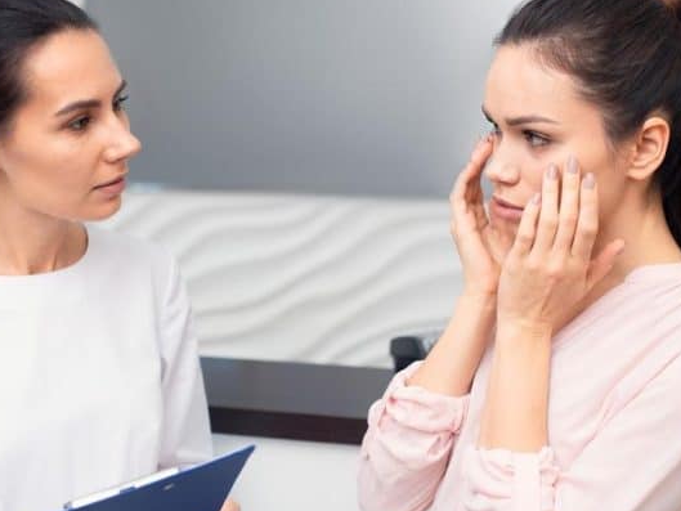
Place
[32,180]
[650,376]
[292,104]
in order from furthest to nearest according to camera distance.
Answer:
[292,104], [32,180], [650,376]

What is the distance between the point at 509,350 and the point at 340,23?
2.84 m

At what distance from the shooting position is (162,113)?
419 centimetres

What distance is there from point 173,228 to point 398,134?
868 mm

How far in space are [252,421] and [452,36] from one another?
2222 mm

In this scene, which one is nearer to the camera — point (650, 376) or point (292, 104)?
point (650, 376)

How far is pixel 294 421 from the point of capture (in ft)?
6.33

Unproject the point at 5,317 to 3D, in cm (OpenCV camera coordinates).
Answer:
(-44, 8, 160)

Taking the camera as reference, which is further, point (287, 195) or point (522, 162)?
point (287, 195)

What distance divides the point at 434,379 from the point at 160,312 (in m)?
0.49

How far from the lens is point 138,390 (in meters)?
1.64

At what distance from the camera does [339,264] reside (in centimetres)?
409

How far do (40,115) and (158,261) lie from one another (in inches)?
12.2

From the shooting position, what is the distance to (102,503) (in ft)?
4.24

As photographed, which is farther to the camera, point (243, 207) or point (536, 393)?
point (243, 207)

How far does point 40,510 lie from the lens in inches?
61.3

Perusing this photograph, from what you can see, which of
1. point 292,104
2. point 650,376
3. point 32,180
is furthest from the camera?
point 292,104

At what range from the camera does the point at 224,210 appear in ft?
13.8

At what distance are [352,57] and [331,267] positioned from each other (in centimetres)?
70

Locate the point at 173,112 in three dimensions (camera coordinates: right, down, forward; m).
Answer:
(-0.57, -0.49, 4.18)

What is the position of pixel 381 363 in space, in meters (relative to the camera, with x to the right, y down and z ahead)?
(0.14, 0.37, 4.17)

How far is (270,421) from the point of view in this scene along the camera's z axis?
194cm

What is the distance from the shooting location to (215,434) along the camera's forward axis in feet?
6.54
